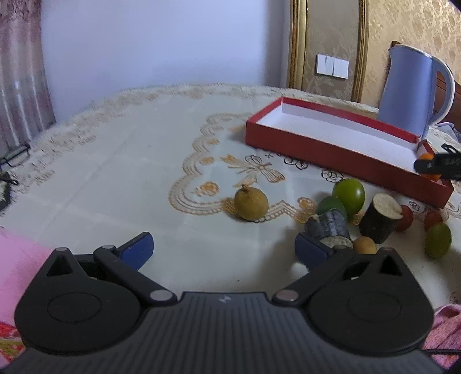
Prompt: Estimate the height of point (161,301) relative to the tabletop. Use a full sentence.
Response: Measured up from the tabletop, point (161,301) is at 7 cm.

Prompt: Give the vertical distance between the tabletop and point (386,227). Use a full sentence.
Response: Point (386,227) is 2 cm above the tabletop.

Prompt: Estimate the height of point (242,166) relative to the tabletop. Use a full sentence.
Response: Point (242,166) is 0 cm above the tabletop.

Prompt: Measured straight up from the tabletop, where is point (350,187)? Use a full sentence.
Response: Point (350,187) is 3 cm above the tabletop.

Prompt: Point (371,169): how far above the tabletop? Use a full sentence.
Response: Relative to the tabletop, the height of point (371,169) is 2 cm.

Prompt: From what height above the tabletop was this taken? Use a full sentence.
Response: The camera is 13 cm above the tabletop.

